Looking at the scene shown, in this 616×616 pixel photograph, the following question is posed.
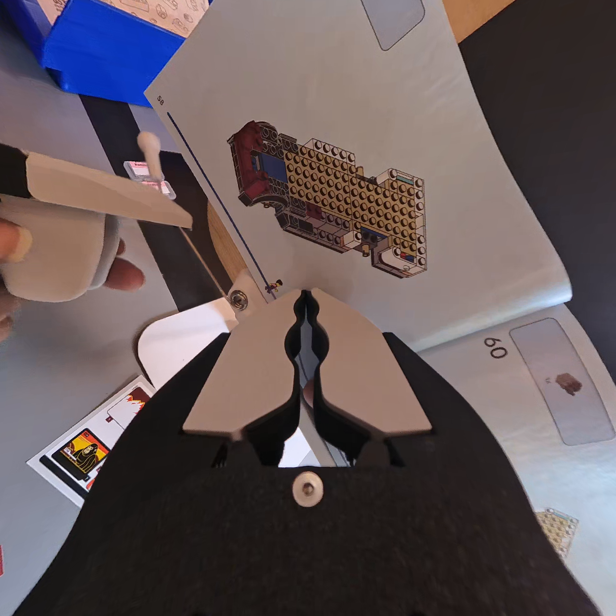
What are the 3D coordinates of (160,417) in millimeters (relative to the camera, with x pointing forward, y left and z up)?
(67, 38, -28)

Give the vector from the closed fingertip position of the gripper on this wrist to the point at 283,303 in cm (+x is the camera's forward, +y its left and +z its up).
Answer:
(-3.1, 1.1, -0.6)

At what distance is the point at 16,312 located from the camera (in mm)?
193

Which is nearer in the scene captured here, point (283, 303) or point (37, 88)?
point (283, 303)

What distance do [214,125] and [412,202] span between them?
0.11 m

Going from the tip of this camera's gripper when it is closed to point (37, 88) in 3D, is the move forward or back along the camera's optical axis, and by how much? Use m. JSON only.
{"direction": "forward", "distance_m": 0.100}

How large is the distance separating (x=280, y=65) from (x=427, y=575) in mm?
173

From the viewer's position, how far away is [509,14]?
0.09 metres

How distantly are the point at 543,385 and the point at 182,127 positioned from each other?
219 millimetres

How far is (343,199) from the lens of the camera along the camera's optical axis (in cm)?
12.4

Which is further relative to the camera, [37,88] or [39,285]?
[37,88]

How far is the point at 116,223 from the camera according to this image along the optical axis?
135mm

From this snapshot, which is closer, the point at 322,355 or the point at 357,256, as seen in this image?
the point at 322,355

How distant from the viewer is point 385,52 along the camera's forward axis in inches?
4.10

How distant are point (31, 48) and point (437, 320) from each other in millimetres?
397

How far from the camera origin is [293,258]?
0.452 ft

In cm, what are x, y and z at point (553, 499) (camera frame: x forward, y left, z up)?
(13.7, -13.0, -10.1)

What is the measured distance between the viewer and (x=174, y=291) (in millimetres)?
280

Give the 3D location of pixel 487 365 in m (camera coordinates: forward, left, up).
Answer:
(0.119, -0.083, -0.027)

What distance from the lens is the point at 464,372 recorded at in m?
0.12

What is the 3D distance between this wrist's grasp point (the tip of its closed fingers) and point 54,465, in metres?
0.22

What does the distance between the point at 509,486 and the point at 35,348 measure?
0.931ft

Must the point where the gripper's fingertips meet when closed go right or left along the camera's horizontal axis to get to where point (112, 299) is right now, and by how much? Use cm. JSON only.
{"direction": "left", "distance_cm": 18.0}

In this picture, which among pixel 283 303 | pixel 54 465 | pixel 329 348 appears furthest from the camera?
pixel 54 465

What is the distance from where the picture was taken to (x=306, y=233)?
133mm

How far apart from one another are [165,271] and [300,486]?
28.4 cm

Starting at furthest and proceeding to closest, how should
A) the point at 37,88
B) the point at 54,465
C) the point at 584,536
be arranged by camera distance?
the point at 37,88, the point at 54,465, the point at 584,536
